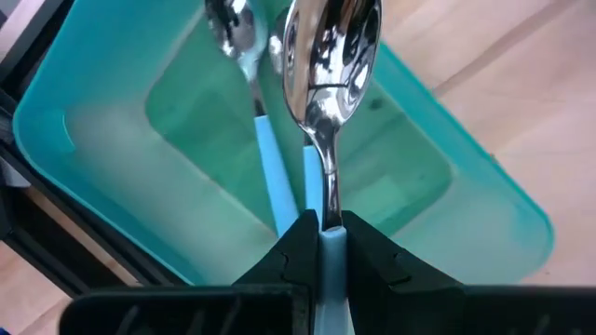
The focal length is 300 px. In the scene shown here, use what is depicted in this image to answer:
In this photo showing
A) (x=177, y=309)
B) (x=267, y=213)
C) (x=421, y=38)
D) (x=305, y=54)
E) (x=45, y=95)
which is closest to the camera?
(x=177, y=309)

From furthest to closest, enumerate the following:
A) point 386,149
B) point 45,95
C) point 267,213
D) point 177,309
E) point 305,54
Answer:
point 267,213 → point 386,149 → point 45,95 → point 305,54 → point 177,309

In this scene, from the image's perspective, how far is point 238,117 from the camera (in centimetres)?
17.4

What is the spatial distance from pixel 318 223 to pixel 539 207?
15.7 centimetres

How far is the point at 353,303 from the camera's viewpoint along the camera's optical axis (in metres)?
0.09

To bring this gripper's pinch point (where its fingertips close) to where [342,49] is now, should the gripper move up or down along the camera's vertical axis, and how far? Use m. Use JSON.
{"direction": "up", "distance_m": 0.055}

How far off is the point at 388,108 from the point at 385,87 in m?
0.01

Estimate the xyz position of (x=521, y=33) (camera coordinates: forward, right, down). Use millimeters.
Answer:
(146, 108, -67)

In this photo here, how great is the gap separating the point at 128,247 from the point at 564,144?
262 mm

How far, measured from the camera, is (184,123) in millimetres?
179

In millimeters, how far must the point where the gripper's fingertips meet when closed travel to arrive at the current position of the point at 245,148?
89

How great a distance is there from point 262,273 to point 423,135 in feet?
0.45

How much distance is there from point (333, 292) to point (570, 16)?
0.553 ft

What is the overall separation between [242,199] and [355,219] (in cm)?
11.1

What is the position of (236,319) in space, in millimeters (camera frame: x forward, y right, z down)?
(36, -8, 18)

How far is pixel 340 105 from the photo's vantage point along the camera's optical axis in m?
0.09

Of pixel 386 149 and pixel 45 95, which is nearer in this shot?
pixel 45 95

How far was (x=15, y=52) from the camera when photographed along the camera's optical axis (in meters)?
0.15

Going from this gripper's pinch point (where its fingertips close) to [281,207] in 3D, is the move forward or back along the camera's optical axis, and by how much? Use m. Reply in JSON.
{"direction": "forward", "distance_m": 0.067}

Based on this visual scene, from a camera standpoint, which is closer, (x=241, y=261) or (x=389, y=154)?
(x=389, y=154)

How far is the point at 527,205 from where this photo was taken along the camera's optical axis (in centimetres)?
17.5

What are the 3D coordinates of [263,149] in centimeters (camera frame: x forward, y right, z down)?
(17.0, -2.1, -1.2)

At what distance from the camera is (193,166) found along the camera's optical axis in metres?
0.19

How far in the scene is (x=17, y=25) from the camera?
0.16m

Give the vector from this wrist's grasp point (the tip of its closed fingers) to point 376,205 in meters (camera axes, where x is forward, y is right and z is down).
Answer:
(0.075, 0.036, 0.002)

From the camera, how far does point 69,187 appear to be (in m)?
0.13

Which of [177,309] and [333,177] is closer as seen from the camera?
[177,309]
